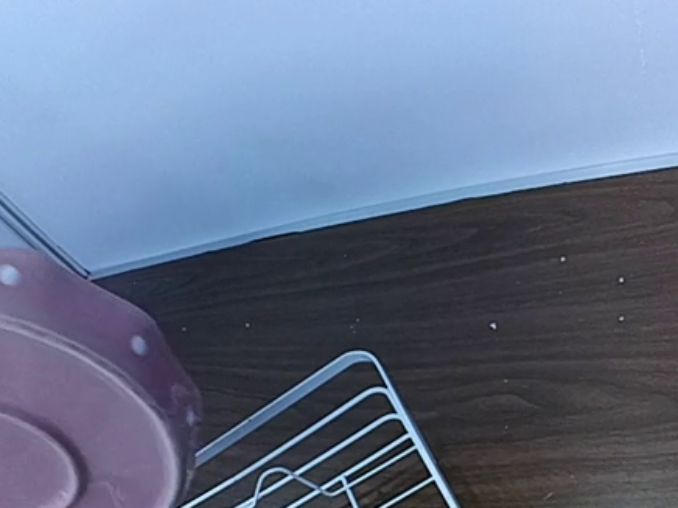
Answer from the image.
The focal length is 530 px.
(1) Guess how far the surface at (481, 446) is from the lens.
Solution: The depth is 35.4 cm.
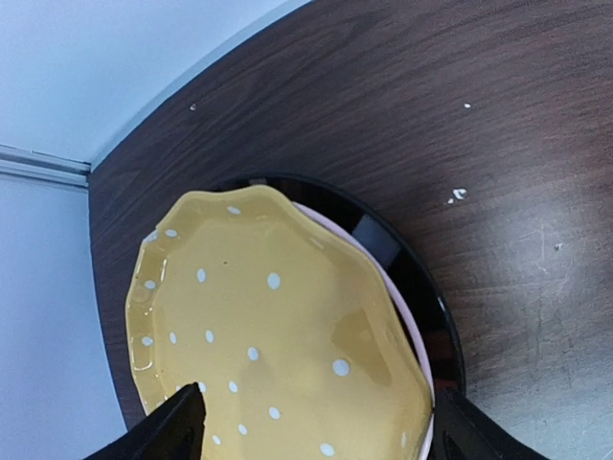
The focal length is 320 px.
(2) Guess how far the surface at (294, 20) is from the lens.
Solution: The depth is 20.2 cm.
